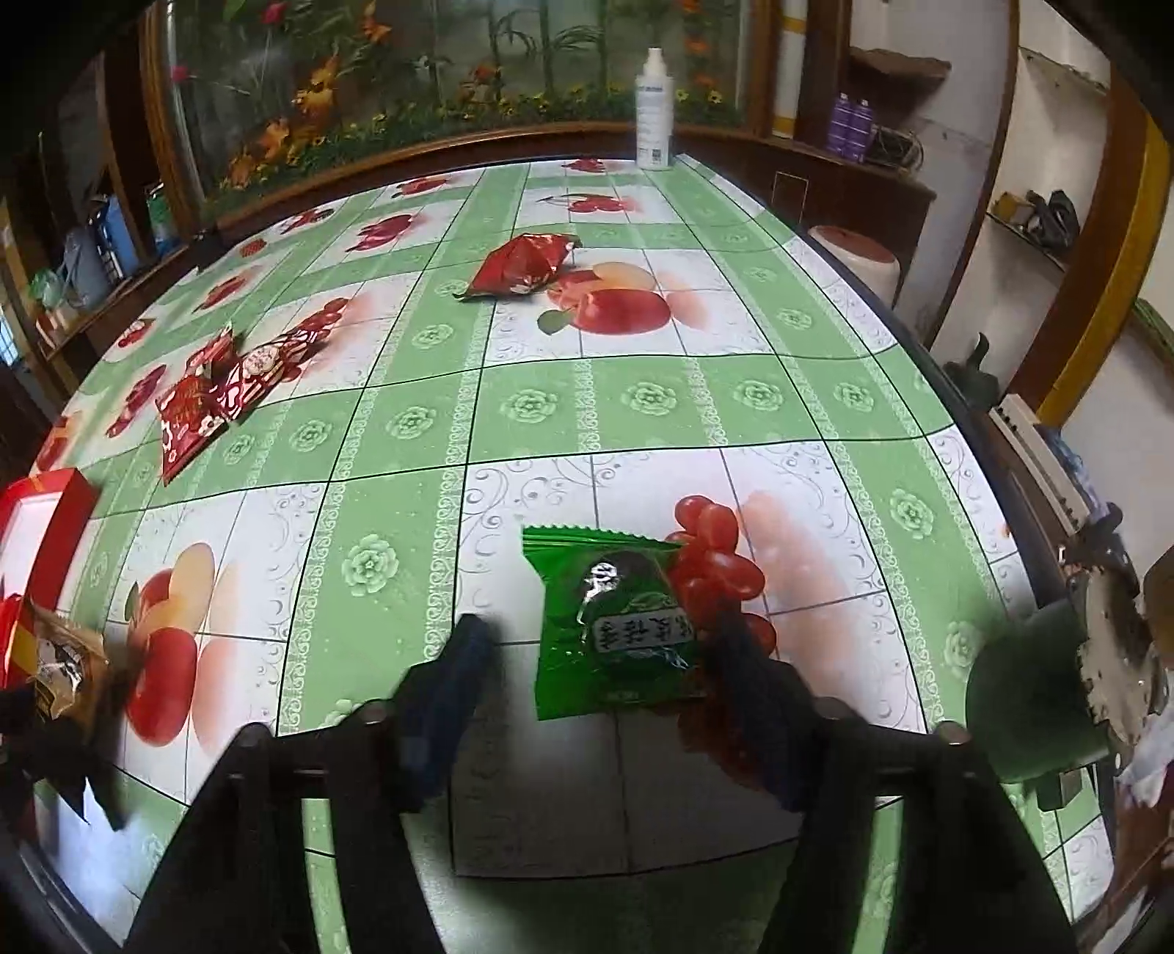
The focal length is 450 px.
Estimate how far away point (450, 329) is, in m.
0.219
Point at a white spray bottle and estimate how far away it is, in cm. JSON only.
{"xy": [658, 137], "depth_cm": 40.9}
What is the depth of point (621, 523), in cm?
14.6
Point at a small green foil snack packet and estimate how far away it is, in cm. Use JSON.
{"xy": [617, 634], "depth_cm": 10.7}
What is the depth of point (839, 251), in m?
0.868
